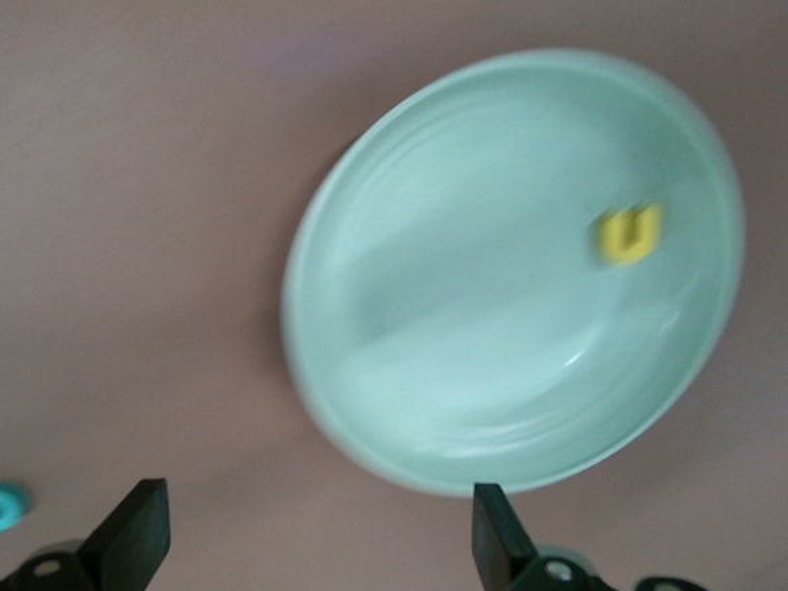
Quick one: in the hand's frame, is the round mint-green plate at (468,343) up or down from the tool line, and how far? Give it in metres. Up by 0.031m.
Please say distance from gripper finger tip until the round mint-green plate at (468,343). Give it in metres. Approximately 0.115m.
